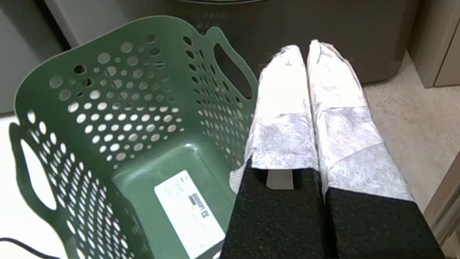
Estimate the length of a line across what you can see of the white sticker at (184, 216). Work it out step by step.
Actual size: about 6.7 cm
Endpoints: (172, 224), (205, 204)
Apparent size = sqrt((205 - 172)^2 + (224 - 204)^2) = 39 px
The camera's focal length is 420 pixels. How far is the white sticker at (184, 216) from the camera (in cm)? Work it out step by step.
Distance from the camera = focal length * actual size / apparent size = 420 * 6.7 / 39 = 72.2 cm
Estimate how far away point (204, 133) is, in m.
0.809
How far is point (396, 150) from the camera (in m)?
0.803
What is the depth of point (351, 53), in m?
0.807
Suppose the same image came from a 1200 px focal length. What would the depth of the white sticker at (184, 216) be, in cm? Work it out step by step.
Distance from the camera = focal length * actual size / apparent size = 1200 * 6.7 / 39 = 206.2 cm
